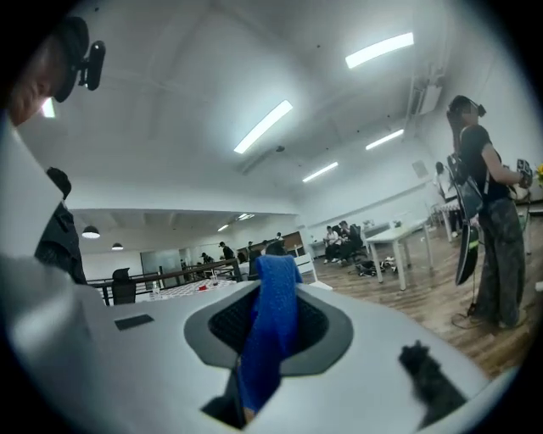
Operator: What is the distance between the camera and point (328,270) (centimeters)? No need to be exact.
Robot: 328 cm
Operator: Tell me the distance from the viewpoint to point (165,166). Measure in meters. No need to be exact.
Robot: 2.10 m
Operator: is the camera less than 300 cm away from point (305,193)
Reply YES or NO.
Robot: NO
